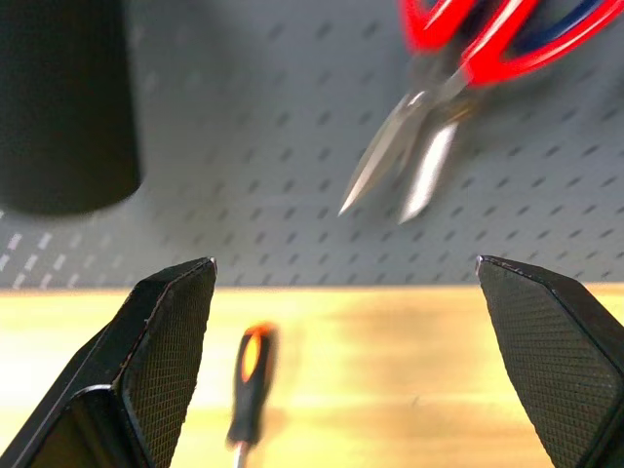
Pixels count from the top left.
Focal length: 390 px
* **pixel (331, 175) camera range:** 26.9 cm
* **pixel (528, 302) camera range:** 8.0 cm
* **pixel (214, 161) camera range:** 26.3 cm
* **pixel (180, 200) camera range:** 29.0 cm
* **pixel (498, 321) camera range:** 9.4 cm
